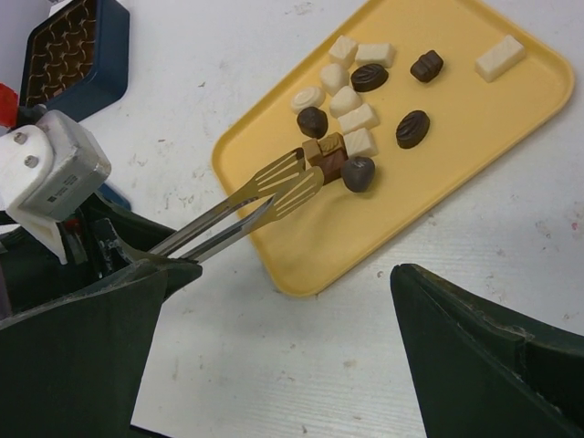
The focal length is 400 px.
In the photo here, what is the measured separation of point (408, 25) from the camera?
1.303 feet

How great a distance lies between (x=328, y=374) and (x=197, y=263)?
0.149 meters

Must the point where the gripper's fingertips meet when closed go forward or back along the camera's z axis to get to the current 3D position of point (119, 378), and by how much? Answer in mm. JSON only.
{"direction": "back", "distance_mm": 40}

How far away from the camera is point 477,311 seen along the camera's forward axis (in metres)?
0.093

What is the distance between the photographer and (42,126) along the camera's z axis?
0.190 m

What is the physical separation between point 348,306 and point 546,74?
0.254 m

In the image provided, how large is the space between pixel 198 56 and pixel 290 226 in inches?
11.75

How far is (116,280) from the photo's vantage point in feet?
0.376

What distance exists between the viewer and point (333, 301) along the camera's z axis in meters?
0.361

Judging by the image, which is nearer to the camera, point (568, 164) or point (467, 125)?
point (568, 164)

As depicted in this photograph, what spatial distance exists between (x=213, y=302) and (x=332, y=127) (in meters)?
0.223

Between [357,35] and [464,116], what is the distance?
0.503 ft

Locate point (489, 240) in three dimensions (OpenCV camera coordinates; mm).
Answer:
(156, 17, 315)

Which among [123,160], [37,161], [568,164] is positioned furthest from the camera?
[123,160]

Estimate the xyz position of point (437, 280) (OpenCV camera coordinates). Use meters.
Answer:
(0.043, 0.018, 0.117)

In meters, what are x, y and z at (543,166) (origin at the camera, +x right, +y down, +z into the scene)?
(0.197, -0.041, 0.311)

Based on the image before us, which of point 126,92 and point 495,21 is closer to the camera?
point 495,21

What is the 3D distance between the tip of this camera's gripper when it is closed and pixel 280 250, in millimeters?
250

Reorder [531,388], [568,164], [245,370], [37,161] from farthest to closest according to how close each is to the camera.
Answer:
[245,370] → [568,164] → [37,161] → [531,388]

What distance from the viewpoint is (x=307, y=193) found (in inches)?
13.95

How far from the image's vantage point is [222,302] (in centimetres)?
41.7

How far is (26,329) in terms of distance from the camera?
0.076 meters

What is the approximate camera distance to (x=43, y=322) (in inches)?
3.22

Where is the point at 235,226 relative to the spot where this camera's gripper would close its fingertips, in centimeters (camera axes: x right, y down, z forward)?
(-4.1, -1.2, 18.0)

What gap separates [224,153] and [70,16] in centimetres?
42.1

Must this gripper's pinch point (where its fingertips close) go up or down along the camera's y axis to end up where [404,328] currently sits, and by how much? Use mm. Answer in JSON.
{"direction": "down", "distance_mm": 20}

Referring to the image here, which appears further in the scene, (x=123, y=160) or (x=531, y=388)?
(x=123, y=160)
